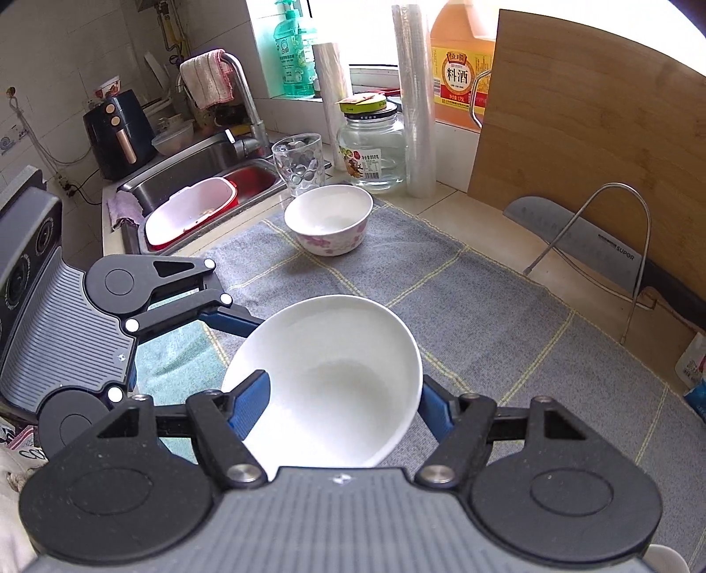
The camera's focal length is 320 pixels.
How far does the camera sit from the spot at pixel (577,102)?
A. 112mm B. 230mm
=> B. 230mm
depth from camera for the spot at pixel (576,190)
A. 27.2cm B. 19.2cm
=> A. 27.2cm
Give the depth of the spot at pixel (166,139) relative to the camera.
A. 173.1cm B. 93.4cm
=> B. 93.4cm
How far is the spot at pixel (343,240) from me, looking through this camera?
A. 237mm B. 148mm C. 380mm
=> C. 380mm
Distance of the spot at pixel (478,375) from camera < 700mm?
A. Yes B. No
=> A. Yes
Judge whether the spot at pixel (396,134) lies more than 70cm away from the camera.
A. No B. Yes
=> A. No
